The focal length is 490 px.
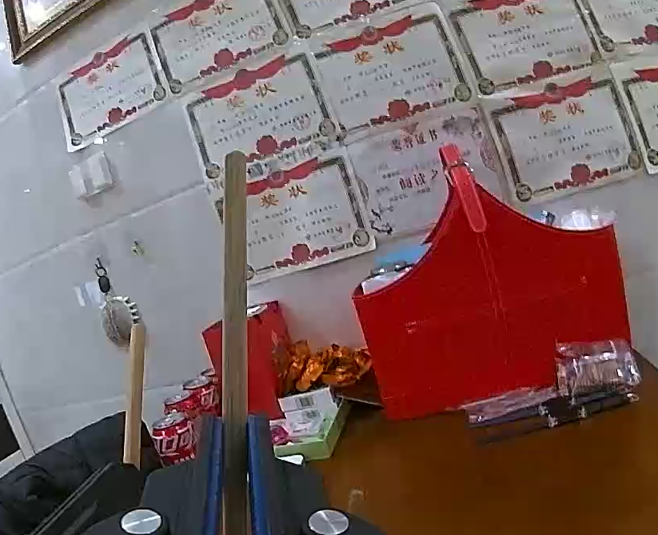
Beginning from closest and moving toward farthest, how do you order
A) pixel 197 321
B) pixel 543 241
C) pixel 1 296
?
pixel 543 241, pixel 197 321, pixel 1 296

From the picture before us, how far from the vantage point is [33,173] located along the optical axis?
1030 mm

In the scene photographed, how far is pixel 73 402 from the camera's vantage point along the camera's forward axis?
1.110m

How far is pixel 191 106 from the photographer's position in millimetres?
925

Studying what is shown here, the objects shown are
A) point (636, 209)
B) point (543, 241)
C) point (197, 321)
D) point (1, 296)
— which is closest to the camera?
point (543, 241)

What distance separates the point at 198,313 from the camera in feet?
3.250

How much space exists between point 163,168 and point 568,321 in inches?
31.38

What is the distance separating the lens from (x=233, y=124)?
36.01 inches

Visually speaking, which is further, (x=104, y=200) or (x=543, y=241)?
(x=104, y=200)

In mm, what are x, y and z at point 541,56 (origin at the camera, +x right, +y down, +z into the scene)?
(397, -377, 776)

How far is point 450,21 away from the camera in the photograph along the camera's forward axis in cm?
80.0

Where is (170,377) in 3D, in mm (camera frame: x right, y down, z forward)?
(-346, 243, 1031)

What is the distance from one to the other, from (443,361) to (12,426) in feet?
3.927

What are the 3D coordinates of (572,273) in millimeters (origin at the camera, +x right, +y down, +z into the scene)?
(343, 3, 634)

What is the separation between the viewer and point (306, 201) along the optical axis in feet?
2.986

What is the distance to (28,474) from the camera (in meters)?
0.613

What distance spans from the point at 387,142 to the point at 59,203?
2.458ft

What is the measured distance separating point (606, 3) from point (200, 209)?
0.913m

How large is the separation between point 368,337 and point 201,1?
73.2 cm

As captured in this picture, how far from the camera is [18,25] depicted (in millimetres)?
952

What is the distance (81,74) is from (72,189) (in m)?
0.273

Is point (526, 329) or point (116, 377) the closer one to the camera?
point (526, 329)

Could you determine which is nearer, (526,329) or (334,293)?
(526,329)
